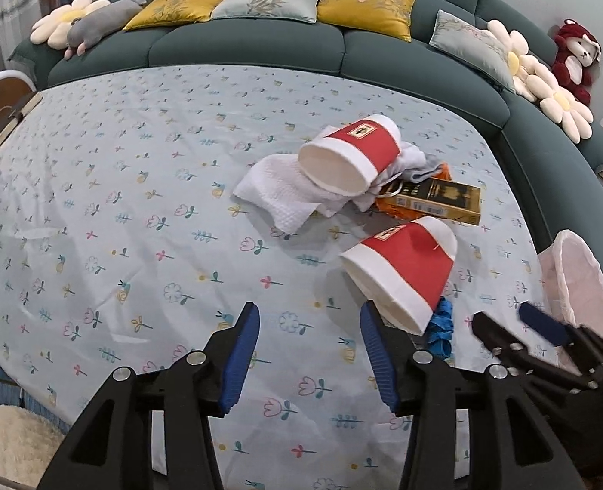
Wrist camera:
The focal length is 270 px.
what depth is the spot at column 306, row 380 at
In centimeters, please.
I'd say 17.7 cm.

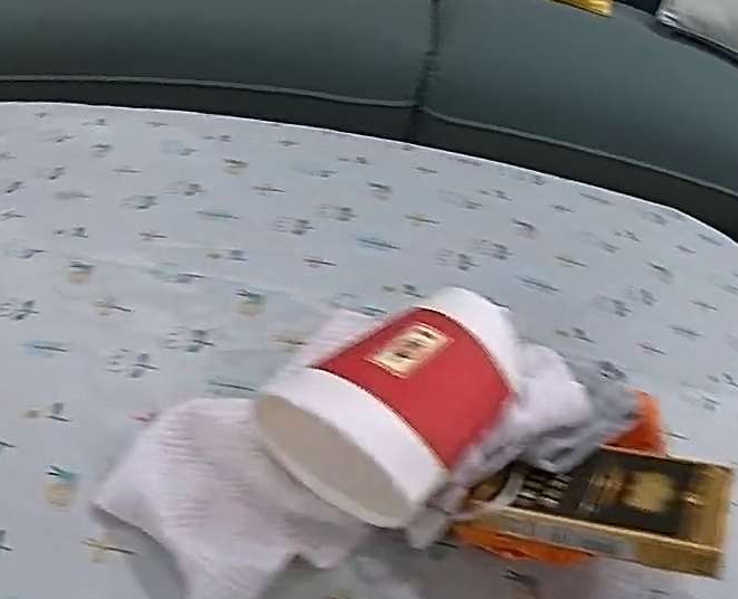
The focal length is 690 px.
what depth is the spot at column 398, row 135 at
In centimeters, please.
I'd say 88.9 cm.

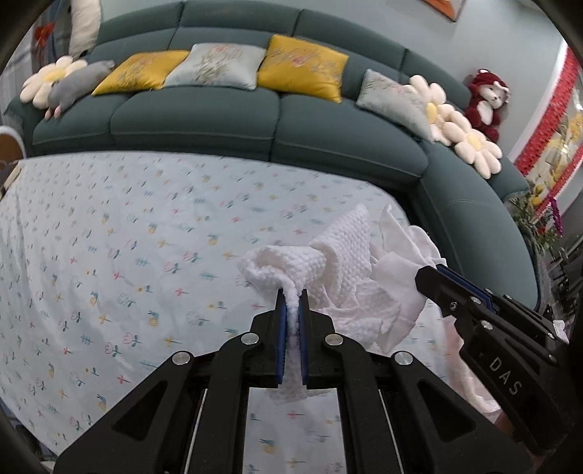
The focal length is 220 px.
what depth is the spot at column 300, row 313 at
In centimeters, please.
I'd say 9.9 cm.

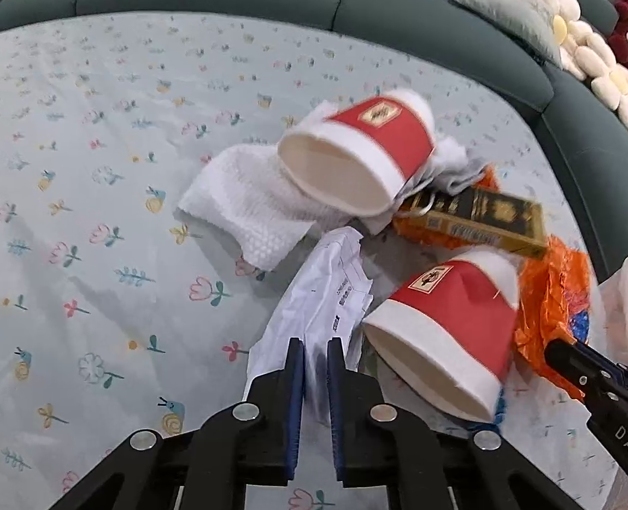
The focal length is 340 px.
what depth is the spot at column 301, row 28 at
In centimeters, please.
I'd say 37.2 cm.

